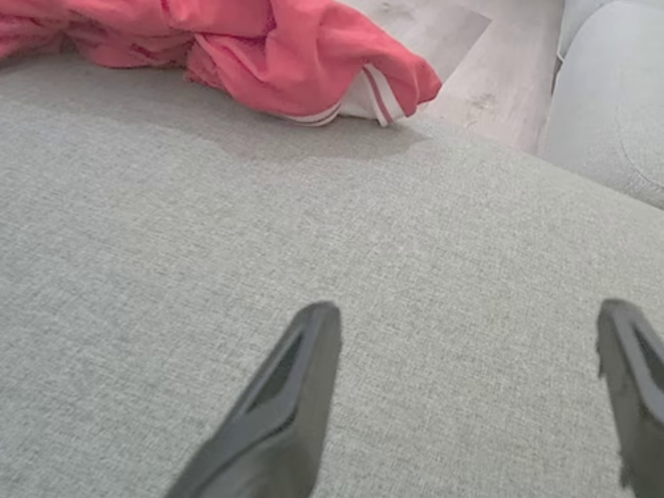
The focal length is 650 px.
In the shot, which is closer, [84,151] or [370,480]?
[370,480]

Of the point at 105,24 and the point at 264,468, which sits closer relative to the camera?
the point at 264,468

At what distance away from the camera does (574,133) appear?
33.45 inches

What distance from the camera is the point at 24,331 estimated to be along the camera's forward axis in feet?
0.780

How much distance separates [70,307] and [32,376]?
0.031 m

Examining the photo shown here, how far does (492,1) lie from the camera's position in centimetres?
254.8

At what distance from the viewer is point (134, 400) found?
0.223 meters

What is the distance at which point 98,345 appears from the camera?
23.8 cm

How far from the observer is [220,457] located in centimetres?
7.8

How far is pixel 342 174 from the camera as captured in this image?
360mm

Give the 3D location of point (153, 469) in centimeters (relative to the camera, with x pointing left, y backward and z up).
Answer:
(5.3, -20.7, -6.7)

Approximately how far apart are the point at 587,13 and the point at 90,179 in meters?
1.594

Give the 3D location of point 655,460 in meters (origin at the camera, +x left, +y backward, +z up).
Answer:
(-0.040, -0.073, -0.026)

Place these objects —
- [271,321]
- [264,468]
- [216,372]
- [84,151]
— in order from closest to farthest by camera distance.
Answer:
[264,468] < [216,372] < [271,321] < [84,151]

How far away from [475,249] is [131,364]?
17.1 centimetres

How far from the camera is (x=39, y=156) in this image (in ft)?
1.045

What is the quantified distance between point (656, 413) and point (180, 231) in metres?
0.243

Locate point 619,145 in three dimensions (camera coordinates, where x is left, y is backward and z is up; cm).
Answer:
(-32.0, -68.1, 11.8)

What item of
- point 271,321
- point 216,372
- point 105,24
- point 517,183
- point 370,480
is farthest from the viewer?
point 517,183

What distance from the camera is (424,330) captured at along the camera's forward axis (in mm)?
271

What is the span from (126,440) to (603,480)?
0.166m

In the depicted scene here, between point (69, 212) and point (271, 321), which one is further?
point (69, 212)

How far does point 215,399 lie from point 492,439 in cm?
9.9
